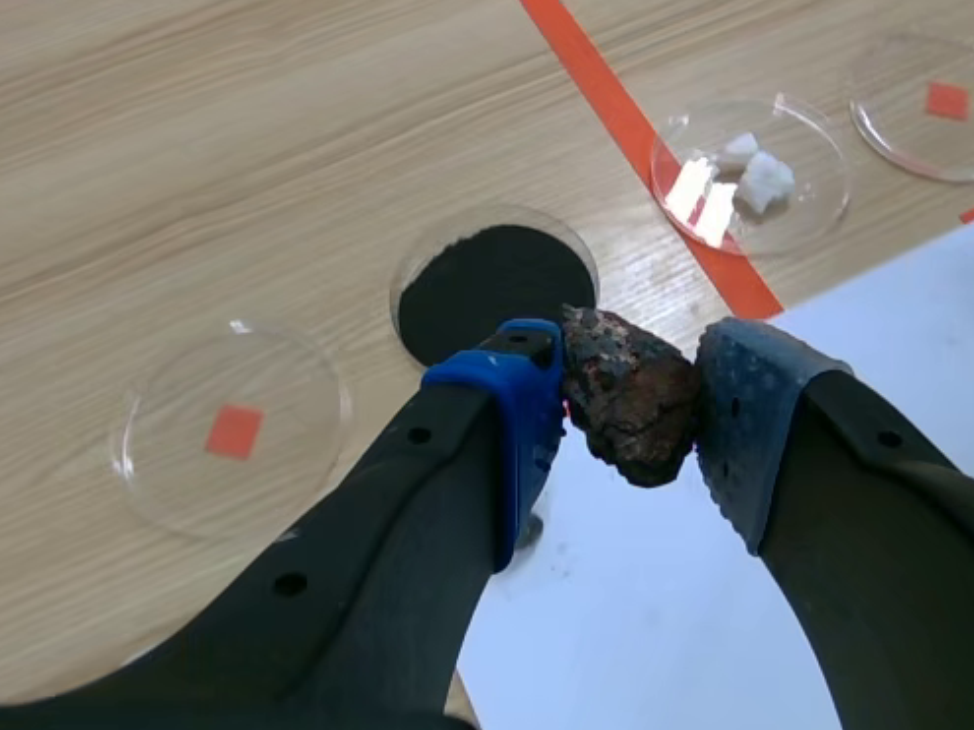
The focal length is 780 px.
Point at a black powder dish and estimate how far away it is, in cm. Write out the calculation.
Location: (526, 266)
Endpoints: (394, 315), (588, 251)
Apparent span = √((588 − 394)² + (315 − 251)²) = 204 px
Actual span ≈ 9.0 cm
Depth = focal length × actual span ÷ apparent span = 780 × 9.0 ÷ 204 = 34.4 cm
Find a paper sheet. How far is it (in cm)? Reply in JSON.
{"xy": [640, 669], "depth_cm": 26.7}
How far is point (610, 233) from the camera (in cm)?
35.0
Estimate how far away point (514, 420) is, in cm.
11.8
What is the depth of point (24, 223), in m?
0.37
